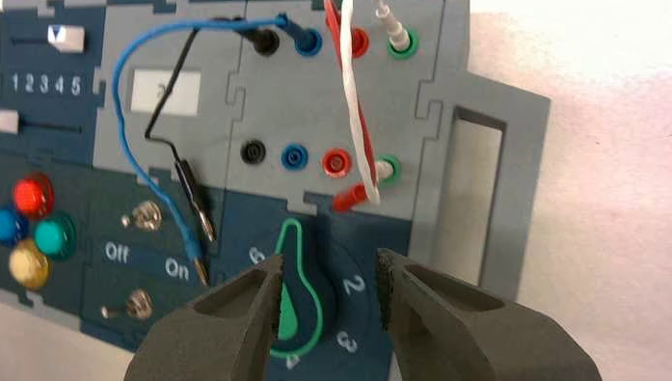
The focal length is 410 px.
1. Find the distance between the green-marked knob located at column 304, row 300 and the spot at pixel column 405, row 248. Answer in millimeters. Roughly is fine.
51 mm.
